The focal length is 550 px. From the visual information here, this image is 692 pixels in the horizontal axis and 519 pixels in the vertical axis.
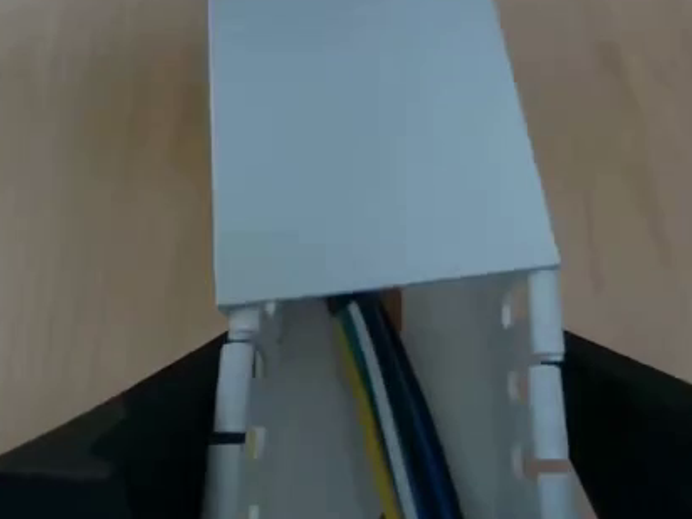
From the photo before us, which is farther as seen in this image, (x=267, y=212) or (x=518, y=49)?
(x=518, y=49)

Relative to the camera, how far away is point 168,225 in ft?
0.450

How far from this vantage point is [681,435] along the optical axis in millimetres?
68

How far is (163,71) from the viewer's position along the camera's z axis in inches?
6.04

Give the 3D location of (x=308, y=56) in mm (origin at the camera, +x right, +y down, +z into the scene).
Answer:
(-7, -36, 97)

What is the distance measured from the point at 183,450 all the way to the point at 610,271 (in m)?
0.118

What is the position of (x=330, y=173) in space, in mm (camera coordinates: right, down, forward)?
(-3, -14, 88)

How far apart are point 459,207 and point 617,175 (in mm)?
92

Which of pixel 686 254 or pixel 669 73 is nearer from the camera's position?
pixel 686 254

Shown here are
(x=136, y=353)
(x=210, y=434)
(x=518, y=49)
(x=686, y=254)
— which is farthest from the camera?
(x=518, y=49)

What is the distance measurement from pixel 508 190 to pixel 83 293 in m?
0.100

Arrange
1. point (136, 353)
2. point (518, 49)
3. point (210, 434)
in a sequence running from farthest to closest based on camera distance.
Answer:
1. point (518, 49)
2. point (136, 353)
3. point (210, 434)

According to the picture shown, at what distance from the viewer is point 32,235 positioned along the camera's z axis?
0.133 metres

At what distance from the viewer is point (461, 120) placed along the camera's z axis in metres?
0.091

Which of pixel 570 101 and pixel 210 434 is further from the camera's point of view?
pixel 570 101

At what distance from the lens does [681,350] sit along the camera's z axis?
0.137 m

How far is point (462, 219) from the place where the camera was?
8.5 centimetres

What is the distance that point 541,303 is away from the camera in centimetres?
8.3

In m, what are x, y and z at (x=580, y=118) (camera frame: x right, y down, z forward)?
(0.070, -0.042, 0.160)

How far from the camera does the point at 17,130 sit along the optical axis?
14.3cm

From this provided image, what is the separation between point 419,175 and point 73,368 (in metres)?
0.090

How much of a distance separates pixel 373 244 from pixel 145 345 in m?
0.070
